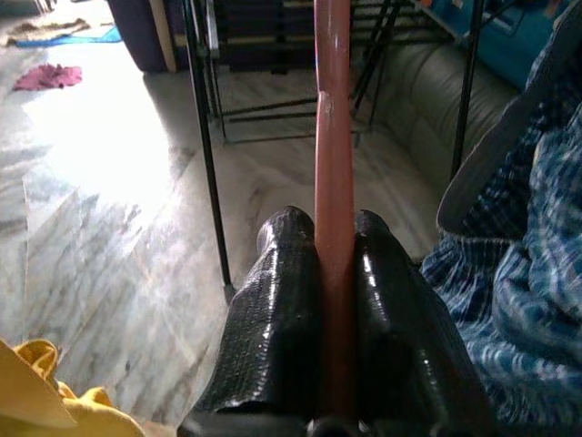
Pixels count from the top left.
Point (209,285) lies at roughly 34.8 inches from the camera.
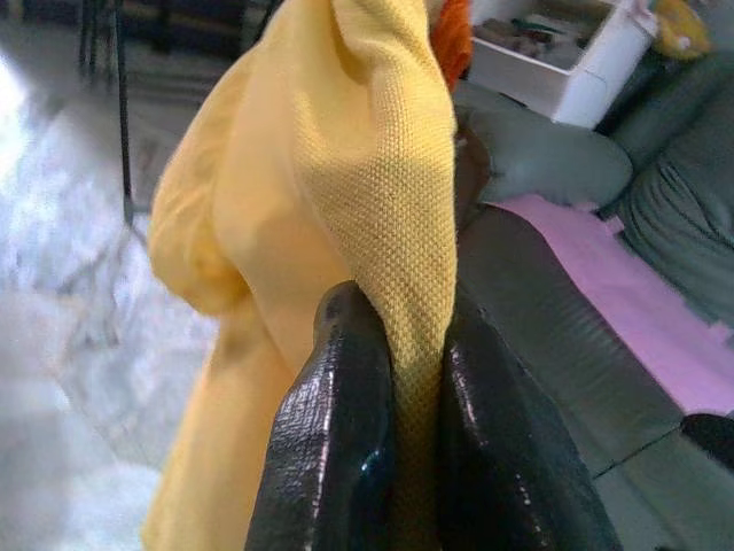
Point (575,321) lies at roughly 33.2 inches from the camera.
